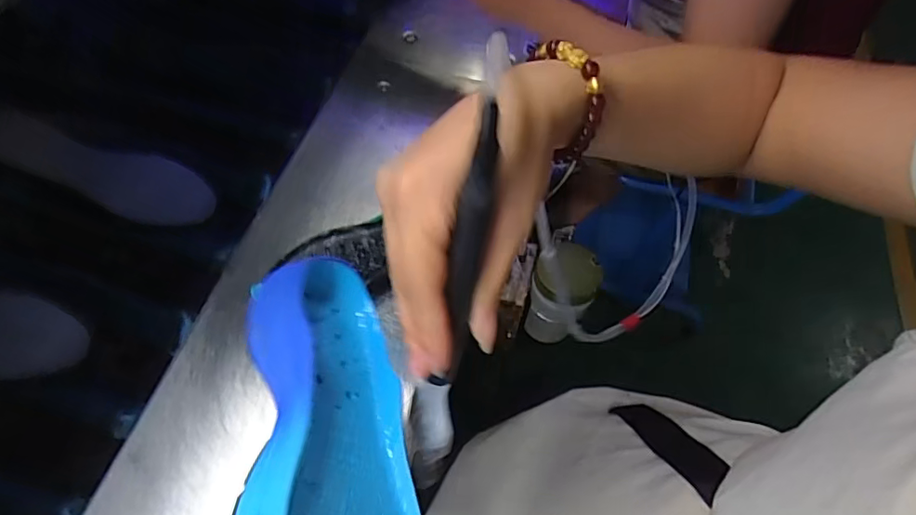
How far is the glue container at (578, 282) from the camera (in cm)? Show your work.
Opposite edges: (578, 244), (544, 343)
Physical size across the view ≈ 12.3 cm
Size in the image = √((578 − 544)² + (343 − 244)²) = 105 px
Focal length ≈ 550 px
Depth = focal length × physical size ÷ size in the image = 550 × 12.3 ÷ 105 = 64.4 cm
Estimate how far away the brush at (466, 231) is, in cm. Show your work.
Opposite edges: (504, 34), (421, 489)
Physical size across the view ≈ 18.8 cm
Size in the image = √((504 − 421)² + (489 − 34)²) = 463 px
Depth = focal length × physical size ÷ size in the image = 550 × 18.8 ÷ 463 = 22.3 cm
